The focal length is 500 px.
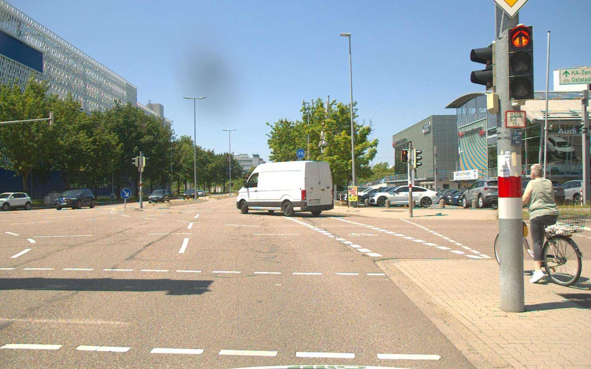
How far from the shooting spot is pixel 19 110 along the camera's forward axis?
5185 centimetres

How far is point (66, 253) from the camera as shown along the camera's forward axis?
10557 millimetres

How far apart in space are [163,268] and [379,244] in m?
5.60

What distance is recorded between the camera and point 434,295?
268 inches

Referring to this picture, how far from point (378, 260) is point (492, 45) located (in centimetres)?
473

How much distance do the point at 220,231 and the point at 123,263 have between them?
21.5ft

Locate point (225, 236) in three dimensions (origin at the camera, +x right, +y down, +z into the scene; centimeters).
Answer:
(-214, 149, 1417)

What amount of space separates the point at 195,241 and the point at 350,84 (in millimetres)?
19709

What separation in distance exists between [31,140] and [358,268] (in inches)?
2038

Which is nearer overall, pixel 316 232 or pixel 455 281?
pixel 455 281

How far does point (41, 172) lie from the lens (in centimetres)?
6208

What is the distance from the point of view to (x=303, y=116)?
2602 inches

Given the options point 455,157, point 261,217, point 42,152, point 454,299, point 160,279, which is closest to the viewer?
point 454,299

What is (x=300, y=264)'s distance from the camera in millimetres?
9386

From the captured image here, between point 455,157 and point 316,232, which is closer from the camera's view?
point 316,232

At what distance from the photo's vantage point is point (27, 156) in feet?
178

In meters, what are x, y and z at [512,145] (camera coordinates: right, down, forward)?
(20.75, -3.35, 48.70)

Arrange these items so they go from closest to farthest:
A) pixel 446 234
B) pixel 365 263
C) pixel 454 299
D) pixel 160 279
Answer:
pixel 454 299 → pixel 160 279 → pixel 365 263 → pixel 446 234

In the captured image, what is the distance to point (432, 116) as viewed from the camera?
75746 mm

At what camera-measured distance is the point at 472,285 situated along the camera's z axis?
7.39 metres

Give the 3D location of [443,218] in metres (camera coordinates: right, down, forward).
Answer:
(6.14, 1.53, 21.37)

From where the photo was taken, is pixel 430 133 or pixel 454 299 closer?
pixel 454 299

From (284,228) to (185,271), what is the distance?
27.8ft
